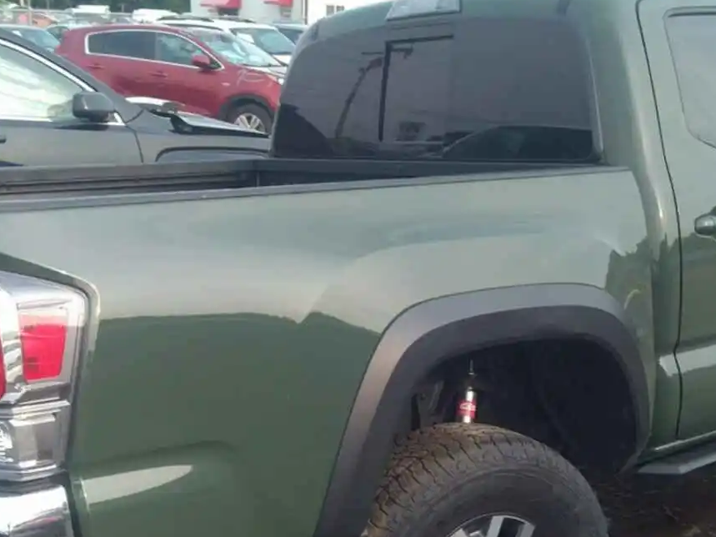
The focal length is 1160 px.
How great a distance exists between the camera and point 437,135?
147 inches

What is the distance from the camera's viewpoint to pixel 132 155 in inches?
270

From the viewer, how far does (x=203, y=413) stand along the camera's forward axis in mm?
2346

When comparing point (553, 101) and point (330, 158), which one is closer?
point (553, 101)

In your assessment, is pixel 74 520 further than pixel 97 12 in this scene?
No

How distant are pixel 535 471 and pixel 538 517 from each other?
136mm

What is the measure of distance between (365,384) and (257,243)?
40 centimetres

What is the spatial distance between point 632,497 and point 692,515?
278 mm

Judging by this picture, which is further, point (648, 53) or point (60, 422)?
point (648, 53)

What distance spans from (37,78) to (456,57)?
3.71 metres

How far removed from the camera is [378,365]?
2558mm

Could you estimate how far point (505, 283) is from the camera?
2800mm

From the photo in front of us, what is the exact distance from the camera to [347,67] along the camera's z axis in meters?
4.11

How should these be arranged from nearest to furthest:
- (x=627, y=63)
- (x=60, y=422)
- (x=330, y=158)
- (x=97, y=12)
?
(x=60, y=422)
(x=627, y=63)
(x=330, y=158)
(x=97, y=12)

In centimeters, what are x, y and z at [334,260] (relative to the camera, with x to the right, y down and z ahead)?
(-5, -2, 252)

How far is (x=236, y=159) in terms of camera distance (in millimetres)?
4337

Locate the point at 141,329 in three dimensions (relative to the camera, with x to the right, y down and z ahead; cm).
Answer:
(-42, 12, 225)

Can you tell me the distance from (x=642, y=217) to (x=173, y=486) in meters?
1.52

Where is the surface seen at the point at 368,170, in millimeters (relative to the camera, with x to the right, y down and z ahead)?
(37, -315, 3828)

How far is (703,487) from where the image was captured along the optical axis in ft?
15.5

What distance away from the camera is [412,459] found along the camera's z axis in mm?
2760

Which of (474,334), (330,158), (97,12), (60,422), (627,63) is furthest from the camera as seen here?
(97,12)

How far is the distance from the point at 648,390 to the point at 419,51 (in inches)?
54.0
